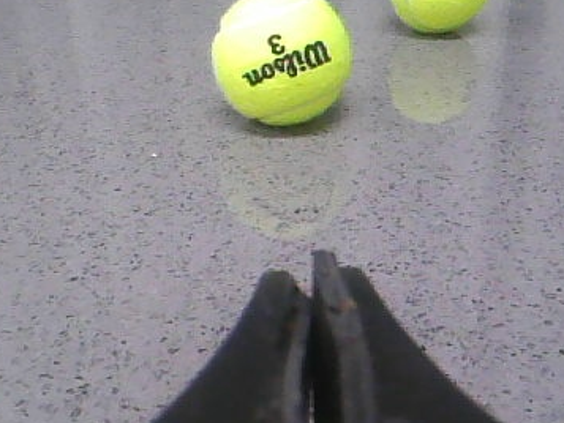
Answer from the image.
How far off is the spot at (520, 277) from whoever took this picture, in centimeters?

Close to 27.0 centimeters.

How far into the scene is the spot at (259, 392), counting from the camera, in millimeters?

Its depth is about 85 millimeters.

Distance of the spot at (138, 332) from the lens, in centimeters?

It's about 25.3 centimeters away.

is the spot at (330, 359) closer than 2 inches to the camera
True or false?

false

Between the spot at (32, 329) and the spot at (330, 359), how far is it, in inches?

Just about 7.0 inches.

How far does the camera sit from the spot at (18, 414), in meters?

The depth is 0.224 meters.

